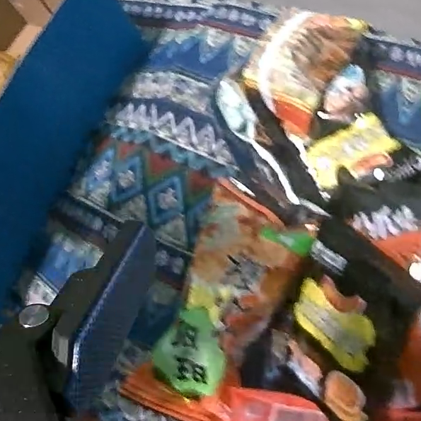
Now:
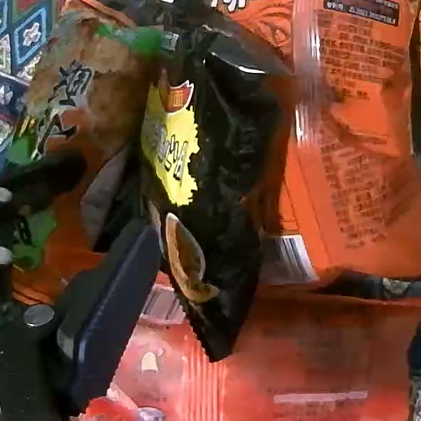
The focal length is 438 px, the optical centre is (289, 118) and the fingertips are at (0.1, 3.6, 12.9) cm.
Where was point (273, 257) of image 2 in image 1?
[392, 393]
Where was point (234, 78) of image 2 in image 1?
[397, 304]
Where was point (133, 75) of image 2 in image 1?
[291, 269]
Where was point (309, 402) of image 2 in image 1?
out of view
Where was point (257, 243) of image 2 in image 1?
[389, 387]
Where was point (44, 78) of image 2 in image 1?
[211, 259]
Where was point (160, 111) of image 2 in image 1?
[327, 306]
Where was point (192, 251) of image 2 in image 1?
[355, 394]
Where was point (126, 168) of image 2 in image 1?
[269, 325]
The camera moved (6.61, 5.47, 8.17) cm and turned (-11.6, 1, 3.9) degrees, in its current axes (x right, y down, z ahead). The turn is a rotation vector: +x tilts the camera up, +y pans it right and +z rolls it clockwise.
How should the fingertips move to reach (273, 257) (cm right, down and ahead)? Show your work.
Same point in image 1: (392, 393)
Lens distortion: too large to triangulate
Estimated depth ≈ 14.3 cm
Right of the camera ≈ -0.6 cm
Down from the camera ≈ 4.7 cm
Offset = (right, down, depth) - fingertips = (-0.6, 4.7, 14.3) - (0.1, 3.6, 12.9) = (-0.7, 1.1, 1.4) cm
Is that point where the fingertips would close? maybe
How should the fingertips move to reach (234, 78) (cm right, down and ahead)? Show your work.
Same point in image 1: (397, 304)
Lens distortion: too large to triangulate
Estimated depth ≈ 11.9 cm
Right of the camera = (x - centre x) · depth / focal length = (234 - 289) · 11.9 / 438 = -1.5 cm
Down from the camera = (y - centre y) · depth / focal length = (78 - 118) · 11.9 / 438 = -1.1 cm
Offset = (right, down, depth) - fingertips = (-1.5, -1.1, 11.9) - (0.1, 3.6, 12.9) = (-1.6, -4.7, -1.0) cm
Is that point where the fingertips would close? no
